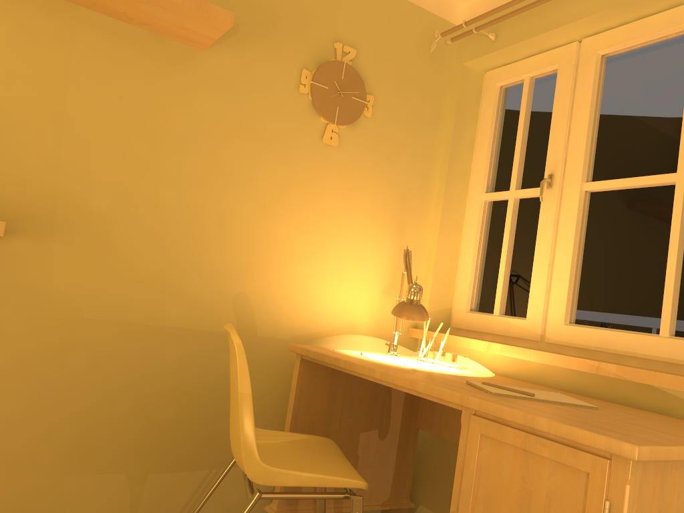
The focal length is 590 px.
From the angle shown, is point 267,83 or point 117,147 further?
point 267,83

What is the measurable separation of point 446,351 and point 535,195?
76 centimetres

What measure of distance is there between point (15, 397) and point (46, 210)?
60 centimetres

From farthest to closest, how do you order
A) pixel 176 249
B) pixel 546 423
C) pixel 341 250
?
pixel 341 250 > pixel 176 249 > pixel 546 423

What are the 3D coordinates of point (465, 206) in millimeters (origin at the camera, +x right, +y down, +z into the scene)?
(585, -236, 2813)

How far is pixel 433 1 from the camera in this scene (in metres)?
2.76

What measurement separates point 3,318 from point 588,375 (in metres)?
1.89

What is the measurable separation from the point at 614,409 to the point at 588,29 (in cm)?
149

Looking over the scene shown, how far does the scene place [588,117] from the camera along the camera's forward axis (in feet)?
7.54

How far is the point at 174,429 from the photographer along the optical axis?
84.2 inches

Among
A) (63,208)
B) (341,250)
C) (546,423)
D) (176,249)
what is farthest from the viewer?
(341,250)

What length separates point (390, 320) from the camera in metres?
2.65

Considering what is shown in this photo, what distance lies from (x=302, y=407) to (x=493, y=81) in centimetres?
172

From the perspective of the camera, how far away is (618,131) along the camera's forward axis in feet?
7.24

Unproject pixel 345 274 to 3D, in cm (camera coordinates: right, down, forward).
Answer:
(2, 8, 252)

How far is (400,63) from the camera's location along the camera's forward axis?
2.66 meters

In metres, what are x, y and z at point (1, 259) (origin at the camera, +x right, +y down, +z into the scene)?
(-1.06, 0.01, 1.84)

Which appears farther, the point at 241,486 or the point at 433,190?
the point at 433,190

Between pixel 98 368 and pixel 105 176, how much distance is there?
65 centimetres

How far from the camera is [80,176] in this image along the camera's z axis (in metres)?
1.96

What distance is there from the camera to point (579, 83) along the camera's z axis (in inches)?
93.0

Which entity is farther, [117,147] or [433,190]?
[433,190]

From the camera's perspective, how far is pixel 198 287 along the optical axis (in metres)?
2.18
